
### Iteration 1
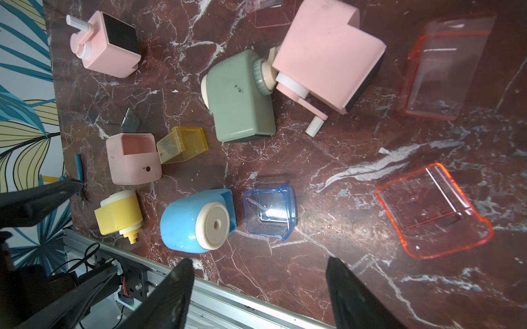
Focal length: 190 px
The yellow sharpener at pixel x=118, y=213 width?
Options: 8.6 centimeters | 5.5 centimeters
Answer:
8.6 centimeters

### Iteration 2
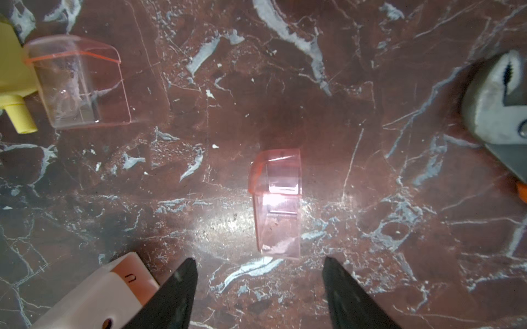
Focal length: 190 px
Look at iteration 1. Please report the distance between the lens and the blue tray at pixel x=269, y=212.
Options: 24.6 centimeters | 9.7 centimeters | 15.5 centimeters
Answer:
24.6 centimeters
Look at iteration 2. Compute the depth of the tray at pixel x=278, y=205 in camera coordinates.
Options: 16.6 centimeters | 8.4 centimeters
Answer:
16.6 centimeters
